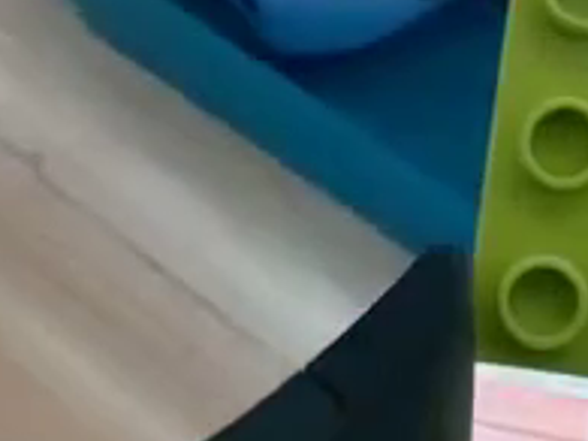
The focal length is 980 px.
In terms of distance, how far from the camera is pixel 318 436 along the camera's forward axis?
6.8 cm

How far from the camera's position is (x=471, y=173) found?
1.051 feet

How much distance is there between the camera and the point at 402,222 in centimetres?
28.7

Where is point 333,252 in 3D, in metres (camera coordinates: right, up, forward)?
(0.013, -0.009, 0.312)

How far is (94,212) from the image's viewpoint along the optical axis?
316mm

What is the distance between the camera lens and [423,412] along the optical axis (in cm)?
7.2

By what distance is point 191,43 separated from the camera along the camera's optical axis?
0.275 meters

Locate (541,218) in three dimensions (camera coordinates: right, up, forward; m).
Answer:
(0.025, 0.000, 0.100)

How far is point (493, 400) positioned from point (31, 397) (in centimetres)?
12.6

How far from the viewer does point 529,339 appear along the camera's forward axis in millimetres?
99

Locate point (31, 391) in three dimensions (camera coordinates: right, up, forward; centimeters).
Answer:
(-6.8, -4.5, 29.7)

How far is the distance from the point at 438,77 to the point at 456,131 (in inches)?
0.83

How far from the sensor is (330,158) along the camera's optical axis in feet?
0.926

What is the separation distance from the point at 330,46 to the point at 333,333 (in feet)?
0.296

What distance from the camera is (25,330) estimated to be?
11.93 inches

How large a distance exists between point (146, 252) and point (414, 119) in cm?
9.3
